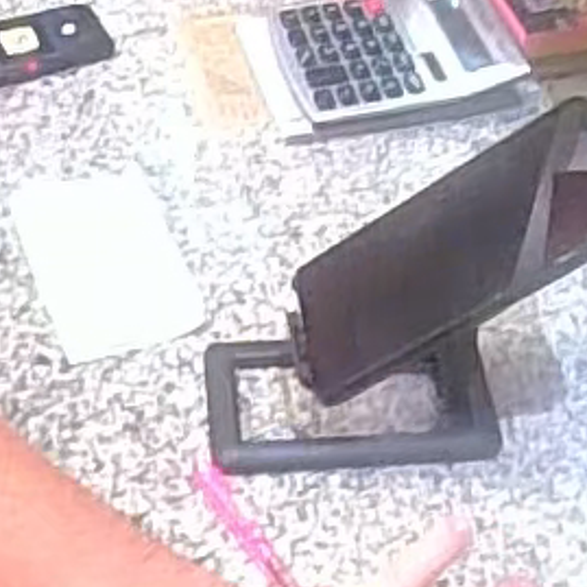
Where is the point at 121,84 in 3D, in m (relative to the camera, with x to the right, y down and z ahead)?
(-0.102, -0.123, 0.734)

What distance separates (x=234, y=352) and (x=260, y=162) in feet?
0.426

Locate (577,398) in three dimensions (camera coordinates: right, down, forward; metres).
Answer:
(0.139, 0.051, 0.623)

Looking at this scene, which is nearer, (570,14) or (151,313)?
(151,313)

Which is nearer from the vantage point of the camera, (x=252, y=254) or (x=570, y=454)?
(x=570, y=454)

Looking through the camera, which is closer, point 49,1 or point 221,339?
point 221,339

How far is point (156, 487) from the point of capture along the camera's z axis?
57.7 cm

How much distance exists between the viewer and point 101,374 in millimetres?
611

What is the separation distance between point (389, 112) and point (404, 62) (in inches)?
1.41

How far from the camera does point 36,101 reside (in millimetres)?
716

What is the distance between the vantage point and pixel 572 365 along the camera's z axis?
633 millimetres

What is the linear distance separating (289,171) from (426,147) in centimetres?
8.4

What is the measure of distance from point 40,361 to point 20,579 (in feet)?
0.854

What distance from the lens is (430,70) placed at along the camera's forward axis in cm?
72.5

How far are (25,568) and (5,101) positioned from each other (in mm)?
410

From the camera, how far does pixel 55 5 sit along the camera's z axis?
0.776 metres

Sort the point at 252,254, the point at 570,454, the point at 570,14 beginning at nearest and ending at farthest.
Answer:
the point at 570,454, the point at 252,254, the point at 570,14

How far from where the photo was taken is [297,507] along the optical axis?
0.574 m

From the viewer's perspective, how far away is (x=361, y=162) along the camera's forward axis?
2.310 ft

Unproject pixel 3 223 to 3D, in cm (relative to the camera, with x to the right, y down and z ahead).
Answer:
(-15.4, -3.7, 66.6)

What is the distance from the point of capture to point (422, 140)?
0.720m

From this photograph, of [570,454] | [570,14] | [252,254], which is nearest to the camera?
[570,454]

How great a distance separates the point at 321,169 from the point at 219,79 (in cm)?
9.0
